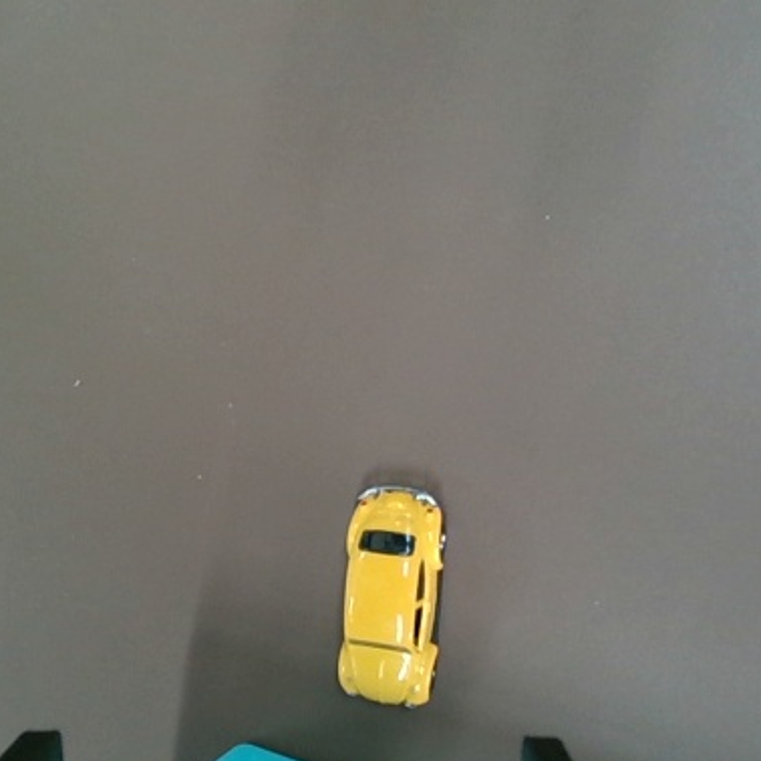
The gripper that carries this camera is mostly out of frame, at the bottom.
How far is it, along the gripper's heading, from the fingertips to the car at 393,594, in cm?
19.6 centimeters
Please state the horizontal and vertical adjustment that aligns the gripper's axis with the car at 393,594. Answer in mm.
Right: 32 millimeters, then down: 21 millimeters
